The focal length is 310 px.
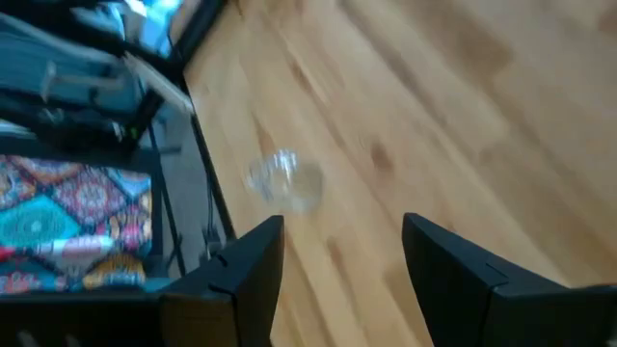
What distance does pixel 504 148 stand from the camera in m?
0.264

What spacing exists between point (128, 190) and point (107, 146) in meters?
1.662

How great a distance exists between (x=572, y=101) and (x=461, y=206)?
4.56 inches

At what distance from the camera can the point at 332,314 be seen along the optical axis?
348 mm

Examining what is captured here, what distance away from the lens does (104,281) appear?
189.9cm

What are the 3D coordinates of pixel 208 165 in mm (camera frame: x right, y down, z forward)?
(-185, -14, 545)

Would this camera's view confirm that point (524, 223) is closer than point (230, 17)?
Yes

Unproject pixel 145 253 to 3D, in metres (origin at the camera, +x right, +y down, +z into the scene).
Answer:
(-1.100, 0.523, 2.016)

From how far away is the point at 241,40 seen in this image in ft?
1.756

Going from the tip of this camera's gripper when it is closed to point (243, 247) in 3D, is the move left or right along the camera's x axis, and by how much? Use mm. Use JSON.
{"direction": "left", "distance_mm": 28}

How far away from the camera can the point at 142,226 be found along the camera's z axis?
2092mm

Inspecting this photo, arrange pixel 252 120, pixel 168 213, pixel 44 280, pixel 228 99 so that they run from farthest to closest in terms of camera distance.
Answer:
pixel 168 213 > pixel 44 280 > pixel 228 99 > pixel 252 120

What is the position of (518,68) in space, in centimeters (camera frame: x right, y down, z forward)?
(17.4, -9.0, 26.5)

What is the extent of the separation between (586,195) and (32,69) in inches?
127.49

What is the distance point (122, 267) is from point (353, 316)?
2084 mm

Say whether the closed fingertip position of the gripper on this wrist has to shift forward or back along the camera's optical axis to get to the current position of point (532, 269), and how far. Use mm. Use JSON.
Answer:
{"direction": "forward", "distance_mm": 131}

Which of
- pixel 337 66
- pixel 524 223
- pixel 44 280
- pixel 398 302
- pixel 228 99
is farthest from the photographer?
pixel 44 280

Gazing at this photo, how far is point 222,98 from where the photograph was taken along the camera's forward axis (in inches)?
21.61

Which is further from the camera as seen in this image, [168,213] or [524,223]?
[168,213]

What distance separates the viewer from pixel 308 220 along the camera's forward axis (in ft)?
1.274

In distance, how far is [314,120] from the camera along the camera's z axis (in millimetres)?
404

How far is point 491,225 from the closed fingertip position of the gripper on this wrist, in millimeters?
208

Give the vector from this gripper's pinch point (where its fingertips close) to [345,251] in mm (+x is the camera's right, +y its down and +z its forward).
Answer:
(24, 68, 240)

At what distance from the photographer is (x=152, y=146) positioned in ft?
8.162

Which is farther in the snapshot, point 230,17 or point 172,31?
point 172,31

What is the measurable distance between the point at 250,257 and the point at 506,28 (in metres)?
0.313

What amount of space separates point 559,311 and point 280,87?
0.443m
